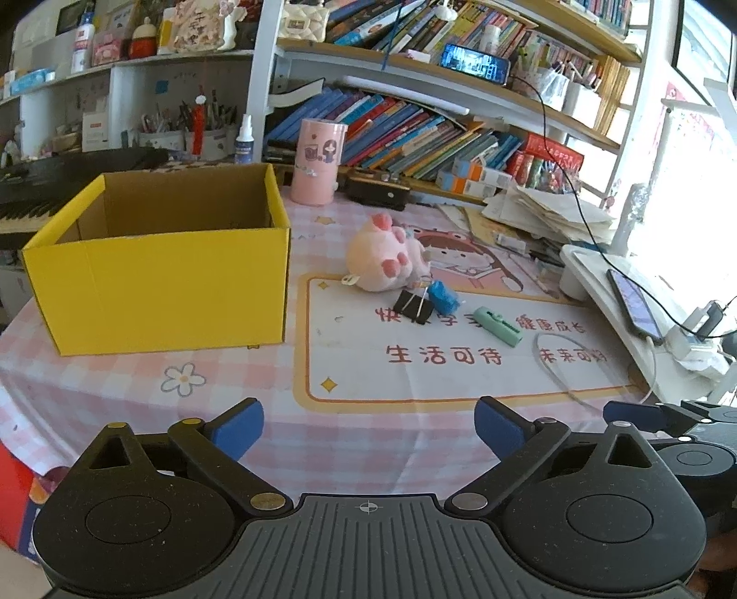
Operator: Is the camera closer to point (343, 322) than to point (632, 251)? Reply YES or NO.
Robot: YES.
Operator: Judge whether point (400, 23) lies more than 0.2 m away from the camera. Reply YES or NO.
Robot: YES.
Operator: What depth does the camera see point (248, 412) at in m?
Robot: Point (248, 412) sits about 0.117 m away.
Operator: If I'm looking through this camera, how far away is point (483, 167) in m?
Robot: It's about 0.753 m away.
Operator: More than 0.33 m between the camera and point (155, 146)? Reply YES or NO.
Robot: YES.
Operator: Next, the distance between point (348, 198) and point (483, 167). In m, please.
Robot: roughly 0.348 m
